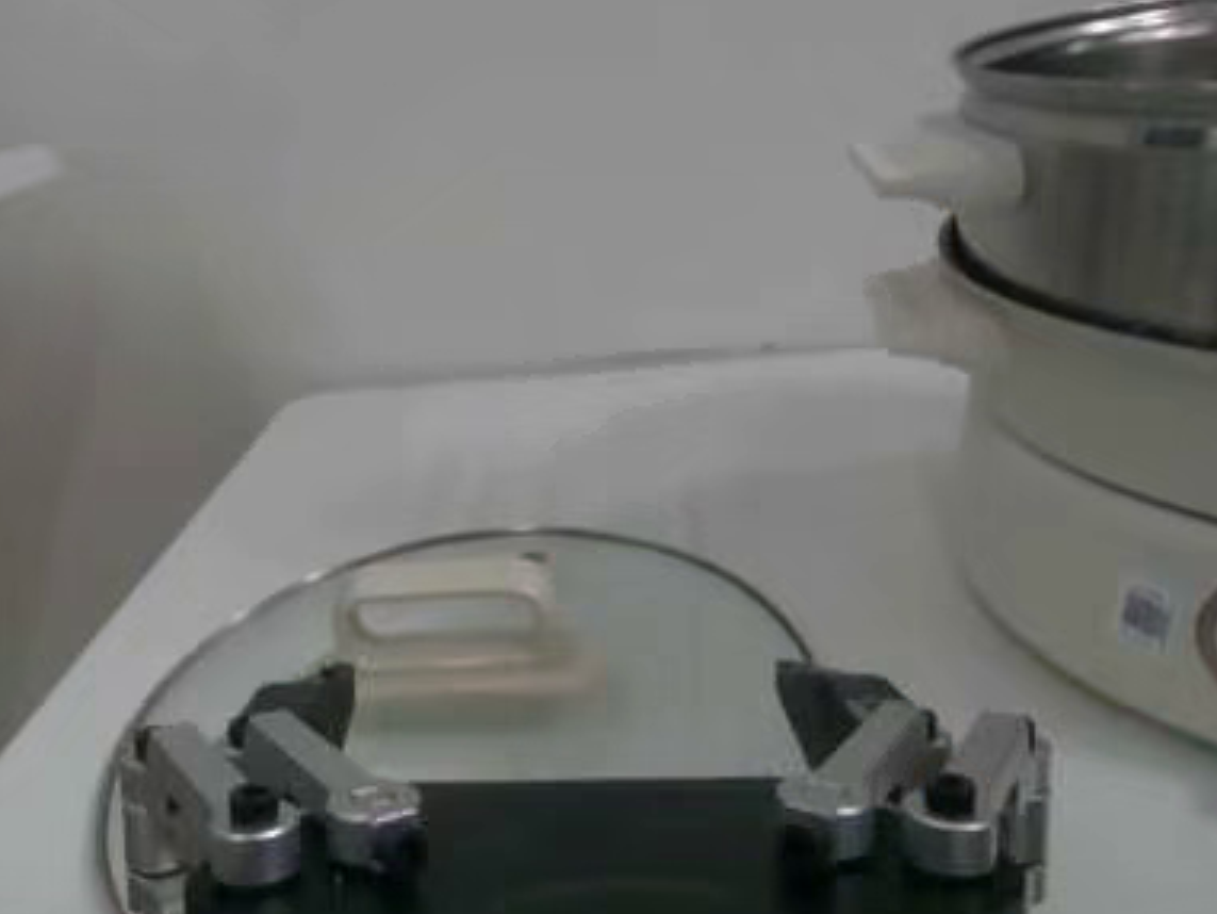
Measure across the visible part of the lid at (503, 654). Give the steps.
True size ≈ 27.6 cm
Edge pixels: (186, 658), (805, 651)
Size in pixels = √((805 − 186)² + (658 − 651)²) = 619 px
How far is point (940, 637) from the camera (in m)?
0.429
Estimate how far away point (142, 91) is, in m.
0.720
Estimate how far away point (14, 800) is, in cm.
41.3
